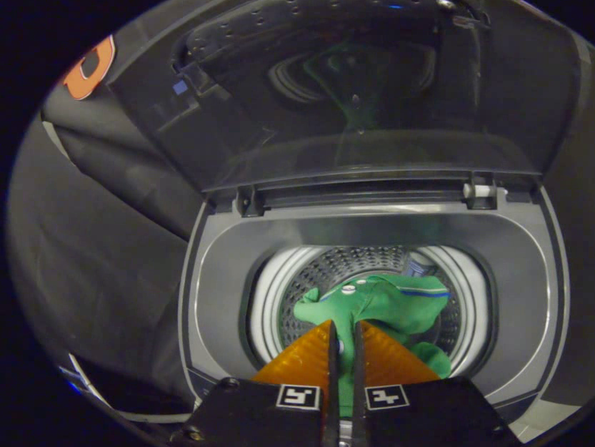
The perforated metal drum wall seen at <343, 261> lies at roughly two hundred thirty-two millimetres from the camera.
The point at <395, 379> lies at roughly sixty-eight millimetres from the camera.
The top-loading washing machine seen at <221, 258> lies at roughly two hundred twenty-seven millimetres from the camera.
